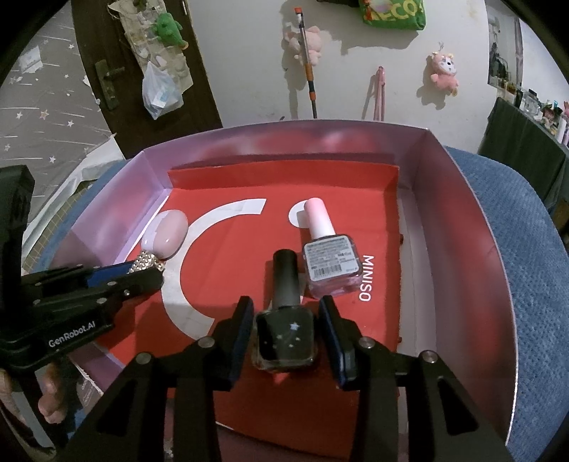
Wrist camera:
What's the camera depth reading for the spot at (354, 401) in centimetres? 9 centimeters, roughly.
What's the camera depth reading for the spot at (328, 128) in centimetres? 16 centimeters, roughly.
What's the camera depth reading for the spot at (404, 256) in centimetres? 14 centimeters, roughly.
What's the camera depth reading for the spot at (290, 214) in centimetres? 19 centimeters, roughly.
